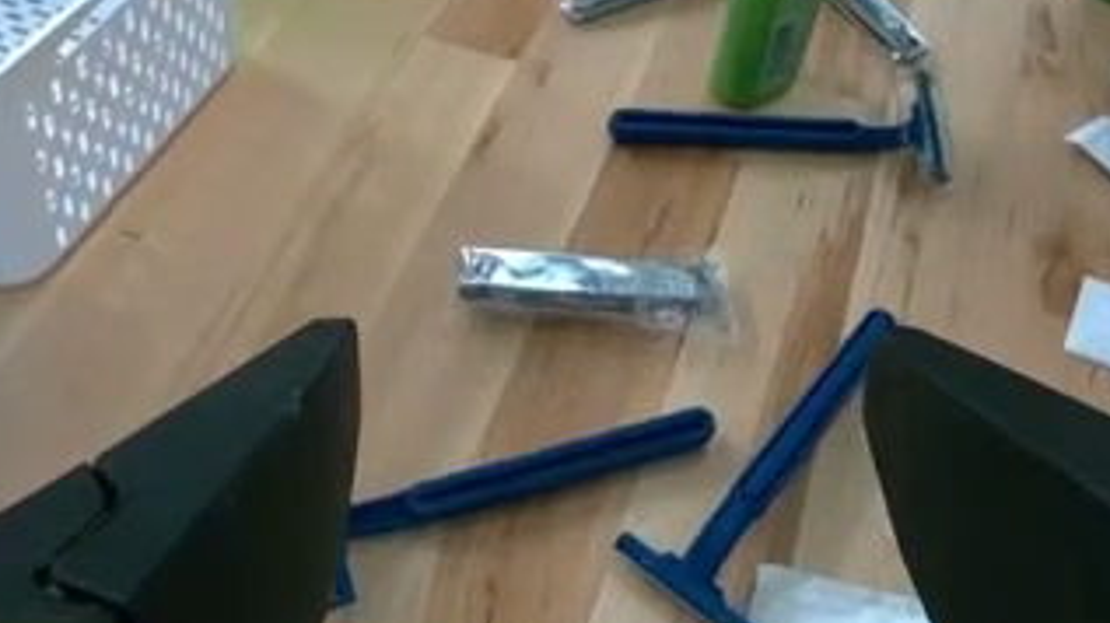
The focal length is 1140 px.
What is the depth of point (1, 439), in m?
0.305
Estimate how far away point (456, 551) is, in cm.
29.0
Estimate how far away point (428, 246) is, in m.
0.358
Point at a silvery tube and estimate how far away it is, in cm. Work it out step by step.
Position in the image: (583, 288)
Edges: (456, 275), (725, 295)
Size in the image = sqrt((725 - 456)^2 + (295 - 275)^2) = 270 px
Actual size ≈ 8.2 cm
Depth = focal length * actual size / size in the image = 1140 * 8.2 / 270 = 34.6 cm
